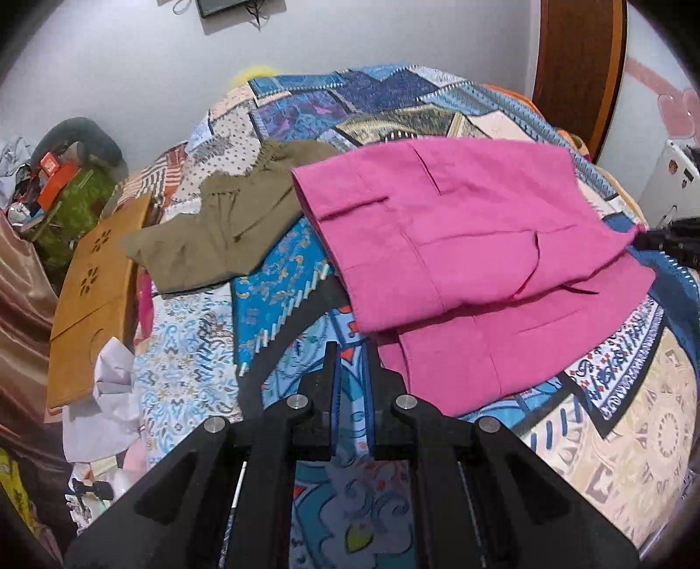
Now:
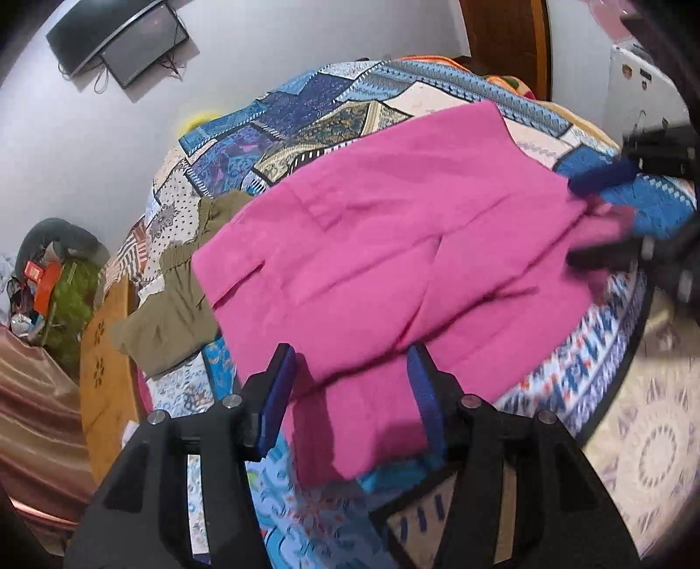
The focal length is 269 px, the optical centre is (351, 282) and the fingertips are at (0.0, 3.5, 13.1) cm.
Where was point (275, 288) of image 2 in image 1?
[402, 221]
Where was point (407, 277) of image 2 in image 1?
[521, 250]
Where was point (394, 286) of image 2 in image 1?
[514, 255]
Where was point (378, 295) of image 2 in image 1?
[503, 258]
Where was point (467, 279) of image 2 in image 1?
[562, 267]
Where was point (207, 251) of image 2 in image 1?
[314, 170]
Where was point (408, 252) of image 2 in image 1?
[516, 237]
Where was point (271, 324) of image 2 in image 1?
[393, 250]
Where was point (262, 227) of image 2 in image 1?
[378, 170]
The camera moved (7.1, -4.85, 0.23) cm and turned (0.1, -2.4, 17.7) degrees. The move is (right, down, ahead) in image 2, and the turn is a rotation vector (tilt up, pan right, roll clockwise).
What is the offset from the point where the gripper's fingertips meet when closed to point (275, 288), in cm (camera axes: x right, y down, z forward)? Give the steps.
In image 1: (402, 221)
Lens distortion: small
Corrected for the turn = (402, 221) rotated by (-0.1, 2.4, -17.7) degrees = (392, 207)
Shift in x = 392 - 275 = 117 px
Pixels from centre = 392 - 351 = 41 px
Depth = (focal length * move right - pixels from centre * move ahead) / shift = (269 * 7.1 - 41 * 0.23) / 117 = (1909.9 - 9.43) / 117 = 1900.47 / 117 = 16.2 cm
Right of the camera = (x - centre x) * depth / focal length = (275 - 351) * 16.2 / 269 = -4.6 cm
Down from the camera = (y - centre y) * depth / focal length = (288 - 282) * 16.2 / 269 = 0.4 cm
Offset = (right, down, depth) - fingertips = (-4.6, 0.4, 16.2) - (0.0, 3.5, 13.1) = (-4.6, -3.1, 3.1) cm
If I closed now, would that point be between the fingertips? no
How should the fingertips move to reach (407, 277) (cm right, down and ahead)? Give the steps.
In image 1: (521, 250)
Lens distortion: too large to triangulate
Estimated depth ≈ 13.4 cm
Right of the camera = (x - centre x) * depth / focal length = (407 - 351) * 13.4 / 269 = 2.8 cm
Down from the camera = (y - centre y) * depth / focal length = (277 - 282) * 13.4 / 269 = -0.2 cm
Offset = (right, down, depth) - fingertips = (2.8, -0.2, 13.4) - (0.0, 3.5, 13.1) = (2.8, -3.7, 0.3) cm
If I closed now, would that point be between the fingertips? no
